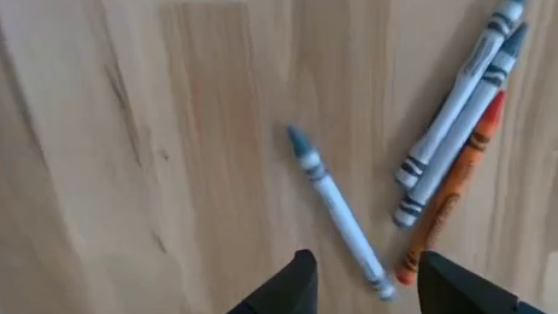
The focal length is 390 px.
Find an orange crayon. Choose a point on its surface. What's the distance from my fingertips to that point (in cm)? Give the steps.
Where the fingertips would meet: pixel (374, 267), depth ≈ 10.9 cm
Orange crayon: pixel (462, 170), depth ≈ 16.2 cm
Ahead = object depth - fingertip depth = 16.2 - 10.9 = 5.3 cm
Right of the fingertips ≈ 4.2 cm
Down from the fingertips ≈ -3.1 cm
Straight-line distance = √(ahead² + right² + down²) = √(5.3² + 4.2² + (-3.1)²) = 7.4 cm
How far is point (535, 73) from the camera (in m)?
0.155
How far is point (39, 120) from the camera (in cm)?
14.9
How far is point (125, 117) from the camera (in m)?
0.151
